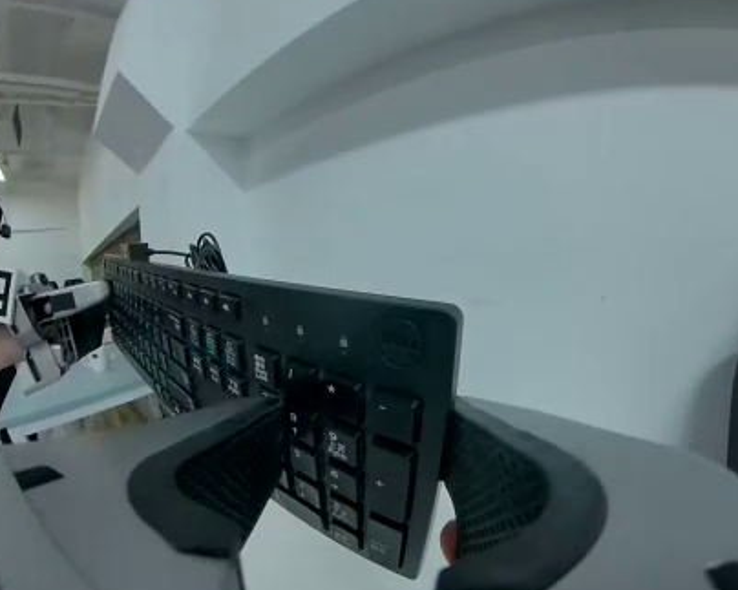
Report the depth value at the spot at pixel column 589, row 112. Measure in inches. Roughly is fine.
I'd say 10 inches.
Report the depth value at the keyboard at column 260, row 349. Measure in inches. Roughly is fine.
I'd say 5 inches.
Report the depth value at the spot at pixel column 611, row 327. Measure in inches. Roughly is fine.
I'd say 12 inches.
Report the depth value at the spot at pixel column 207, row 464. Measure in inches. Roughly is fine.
I'd say 3 inches.
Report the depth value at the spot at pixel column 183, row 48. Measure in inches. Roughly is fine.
I'd say 18 inches.
